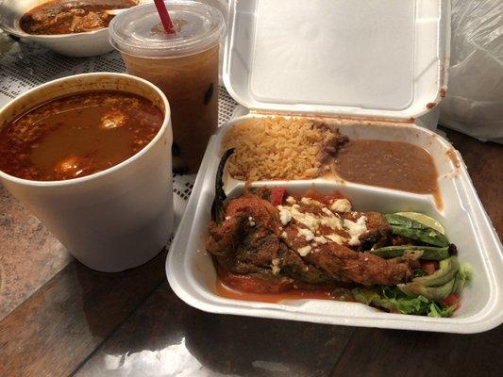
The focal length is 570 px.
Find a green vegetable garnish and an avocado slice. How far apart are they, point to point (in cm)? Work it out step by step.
Green vegetable garnish: at (416, 230), depth ≈ 42.7 cm
Avocado slice: at (427, 290), depth ≈ 38.8 cm
Offset in the image plane ≈ 3.9 cm
Depth offset = 42.7 − 38.8 = 3.9 cm
Straight-line distance = √(offset in the image plane² + depth offset²) = √(3.9² + 3.9²) = 5.5 cm
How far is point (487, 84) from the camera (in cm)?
52.6
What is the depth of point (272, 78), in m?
0.518
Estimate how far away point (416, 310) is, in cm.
38.7
